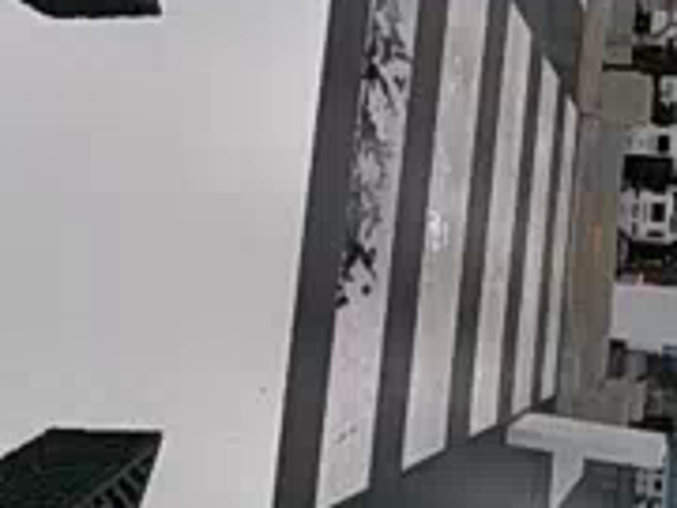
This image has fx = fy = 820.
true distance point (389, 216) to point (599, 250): 4.94 m.
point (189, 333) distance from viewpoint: 0.54 m.
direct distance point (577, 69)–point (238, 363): 6.10 m.
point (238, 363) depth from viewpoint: 0.59 m.
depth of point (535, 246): 5.11 m.
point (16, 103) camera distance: 0.40 m.
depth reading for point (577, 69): 6.17 m.
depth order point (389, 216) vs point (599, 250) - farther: Point (599, 250).
